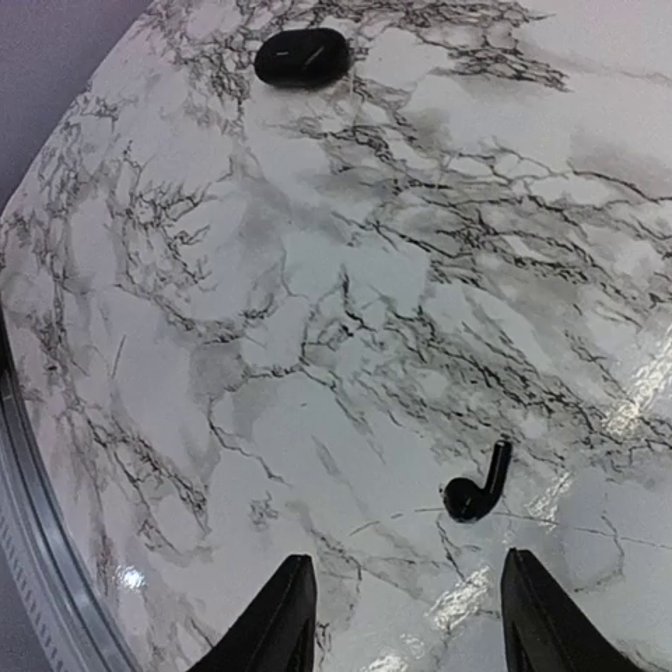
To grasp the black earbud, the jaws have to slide right.
